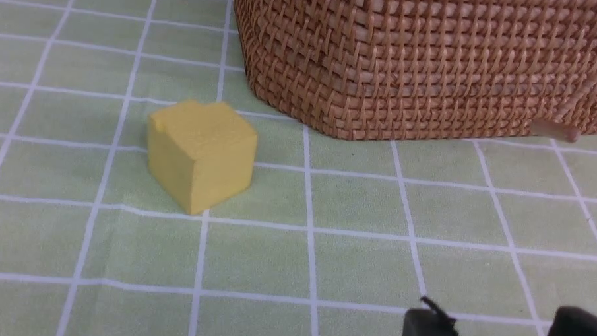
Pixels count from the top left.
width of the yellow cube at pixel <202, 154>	0.05m
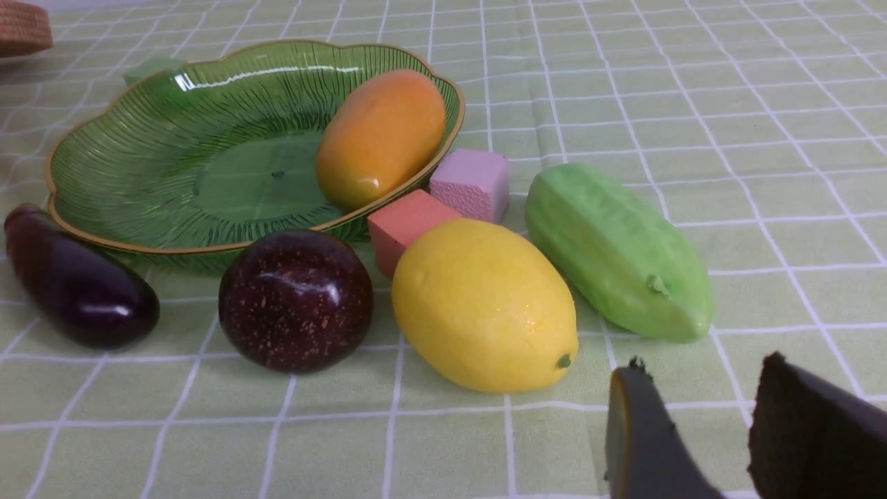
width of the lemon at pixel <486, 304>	0.09m
